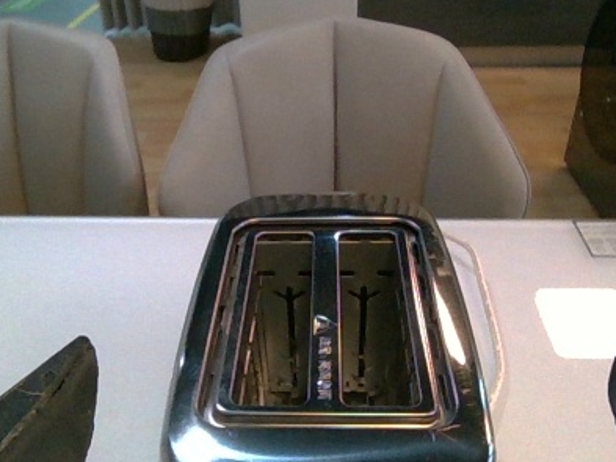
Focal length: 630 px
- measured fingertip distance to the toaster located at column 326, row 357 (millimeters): 213
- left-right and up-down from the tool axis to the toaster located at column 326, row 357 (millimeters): right 4 / down 143
